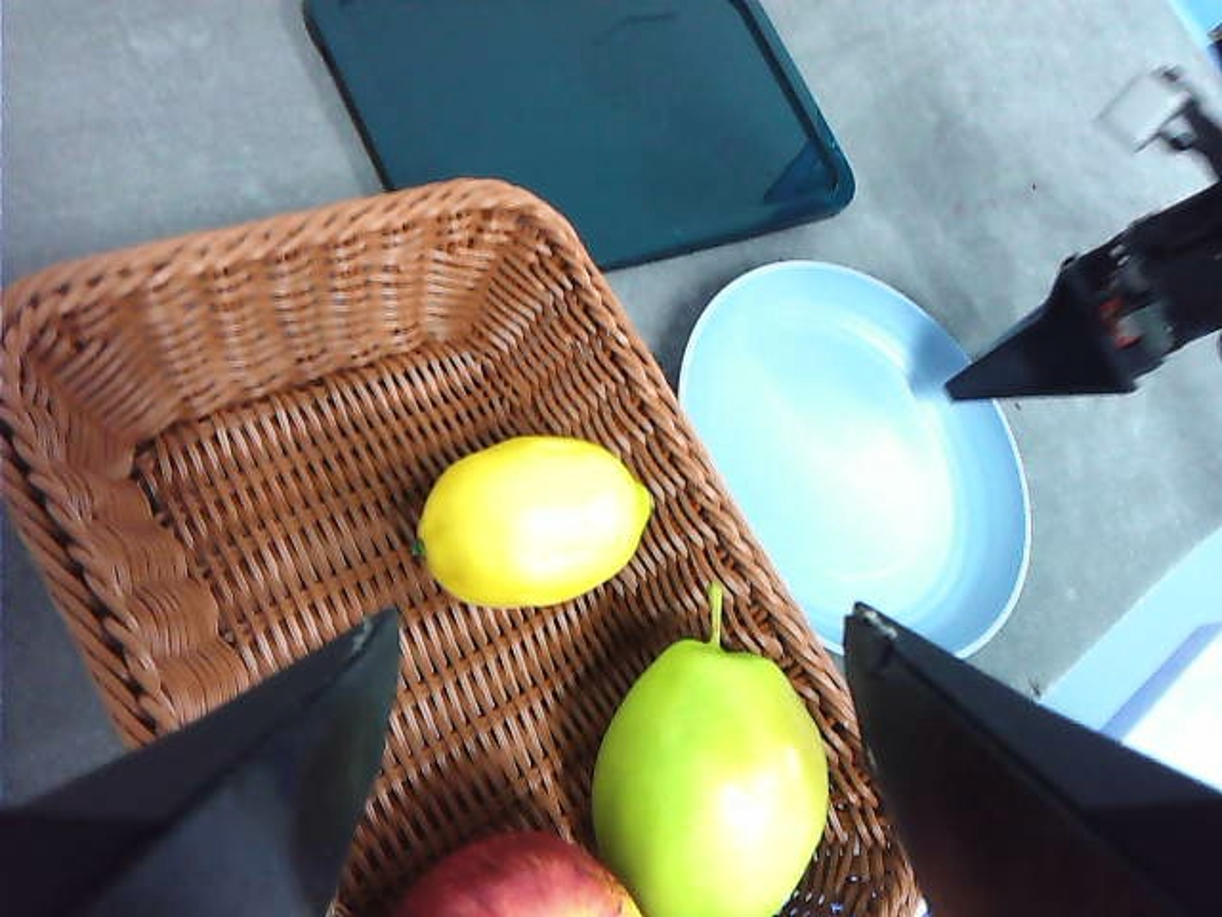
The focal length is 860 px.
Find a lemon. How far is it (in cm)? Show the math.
Position in the image: (535, 518)
Endpoints: (419, 522), (648, 522)
Size in pixels = 648 - 419 = 229 px
Actual size ≈ 7.7 cm
Distance from the camera = focal length * actual size / size in pixels = 860 * 7.7 / 229 = 28.9 cm
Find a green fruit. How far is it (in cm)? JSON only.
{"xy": [711, 782], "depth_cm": 26.1}
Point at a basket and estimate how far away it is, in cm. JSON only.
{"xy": [249, 325], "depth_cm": 28.7}
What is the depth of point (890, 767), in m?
0.117
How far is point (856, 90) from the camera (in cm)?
54.5
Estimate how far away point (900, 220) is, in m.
0.519
